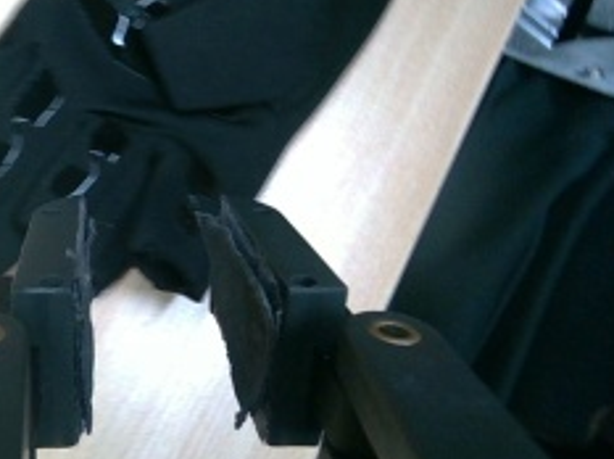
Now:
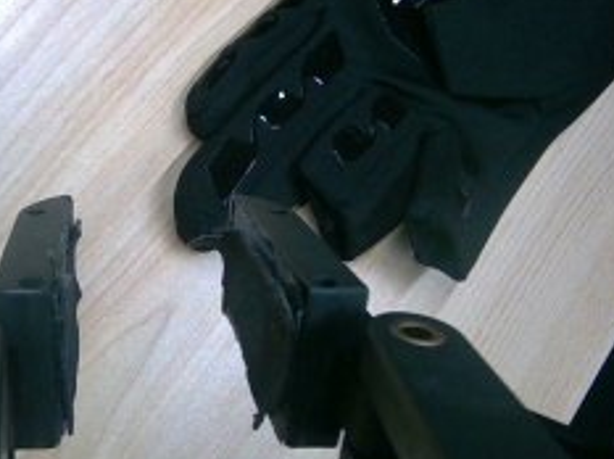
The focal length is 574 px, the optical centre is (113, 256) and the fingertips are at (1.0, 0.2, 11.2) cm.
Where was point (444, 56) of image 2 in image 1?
[166, 73]
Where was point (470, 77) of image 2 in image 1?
[197, 89]
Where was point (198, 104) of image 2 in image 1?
out of view
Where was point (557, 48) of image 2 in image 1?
[283, 47]
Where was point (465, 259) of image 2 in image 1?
[195, 283]
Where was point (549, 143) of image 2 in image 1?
[287, 144]
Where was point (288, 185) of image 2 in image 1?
[13, 235]
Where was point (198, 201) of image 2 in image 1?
out of view
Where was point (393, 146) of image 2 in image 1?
[120, 175]
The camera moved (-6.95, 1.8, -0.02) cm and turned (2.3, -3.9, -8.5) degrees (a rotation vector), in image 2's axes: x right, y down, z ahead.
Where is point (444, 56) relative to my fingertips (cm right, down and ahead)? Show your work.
In image 1: (166, 73)
Lens distortion: small
Corrected for the turn = (166, 73) rotated by (-2.3, 3.9, 8.5) degrees = (230, 109)
Parallax in x = 230 - 444 = -214 px
Pixels from centre = 230 - 113 = 117 px
Depth = (focal length * move right - pixels from centre * move ahead) / parallax = (574 * (-6.95) - 117 * (-0.02)) / (-214) = (-3989.3 - (-2.34)) / (-214) = -3986.96 / (-214) = 18.6 cm
Right of the camera = (x - centre x) * depth / focal length = (444 - 113) * 18.6 / 574 = 10.7 cm
Down from the camera = (y - centre y) * depth / focal length = (56 - 256) * 18.6 / 574 = -6.5 cm
Offset = (right, down, depth) - fingertips = (10.7, -6.5, 18.6) - (1.0, 0.2, 11.2) = (9.7, -6.7, 7.4) cm
Between the fingers? no
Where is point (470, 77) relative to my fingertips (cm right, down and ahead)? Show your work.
In image 1: (197, 89)
Lens distortion: small
Corrected for the turn = (197, 89) rotated by (-2.3, 3.9, 8.5) degrees = (258, 129)
Parallax in x = 258 - 470 = -212 px
Pixels from centre = 258 - 113 = 145 px
Depth = (focal length * move right - pixels from centre * move ahead) / parallax = (574 * (-6.95) - 145 * (-0.02)) / (-212) = (-3989.3 - (-2.9)) / (-212) = -3986.4 / (-212) = 18.8 cm
Right of the camera = (x - centre x) * depth / focal length = (470 - 113) * 18.8 / 574 = 11.7 cm
Down from the camera = (y - centre y) * depth / focal length = (77 - 256) * 18.8 / 574 = -5.9 cm
Offset = (right, down, depth) - fingertips = (11.7, -5.9, 18.8) - (1.0, 0.2, 11.2) = (10.7, -6.1, 7.6) cm
Between the fingers? no
